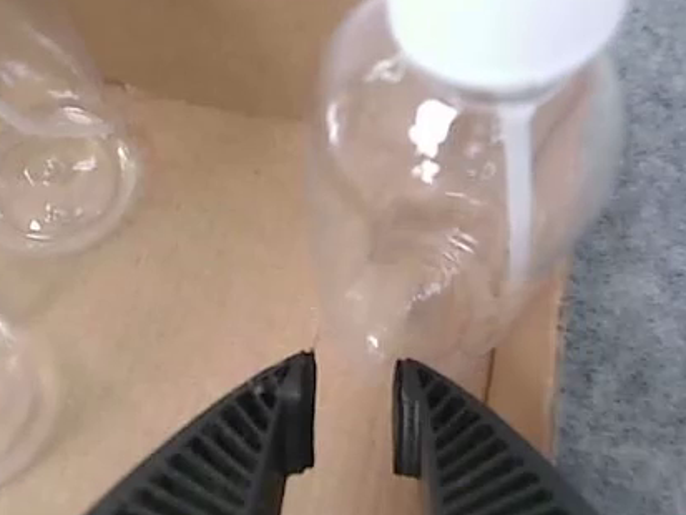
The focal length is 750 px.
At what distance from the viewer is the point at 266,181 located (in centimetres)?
19.3

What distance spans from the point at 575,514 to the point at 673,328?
10.3cm

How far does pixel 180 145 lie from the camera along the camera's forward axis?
0.20 m

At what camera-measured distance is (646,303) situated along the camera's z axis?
184mm

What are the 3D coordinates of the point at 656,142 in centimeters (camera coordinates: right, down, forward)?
(8.7, -3.2, 20.2)

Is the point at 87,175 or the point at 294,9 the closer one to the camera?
the point at 294,9

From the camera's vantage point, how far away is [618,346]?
0.18 meters

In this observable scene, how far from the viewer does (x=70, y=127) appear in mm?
198

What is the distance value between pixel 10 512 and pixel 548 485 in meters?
0.12

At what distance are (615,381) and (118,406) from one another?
115 mm

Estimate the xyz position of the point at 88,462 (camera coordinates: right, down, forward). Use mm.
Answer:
(-54, 44, 166)

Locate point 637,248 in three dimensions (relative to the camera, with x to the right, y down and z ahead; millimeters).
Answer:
(76, -2, 190)

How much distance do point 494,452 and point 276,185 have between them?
104mm

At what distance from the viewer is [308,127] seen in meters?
0.19

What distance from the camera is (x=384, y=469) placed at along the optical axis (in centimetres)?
16.6

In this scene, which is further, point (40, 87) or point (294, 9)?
point (40, 87)

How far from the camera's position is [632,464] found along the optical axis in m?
0.17

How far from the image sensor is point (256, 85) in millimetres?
181

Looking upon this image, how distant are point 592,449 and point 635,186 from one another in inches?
2.83

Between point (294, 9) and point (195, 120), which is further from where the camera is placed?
point (195, 120)

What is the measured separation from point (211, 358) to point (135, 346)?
0.69 inches
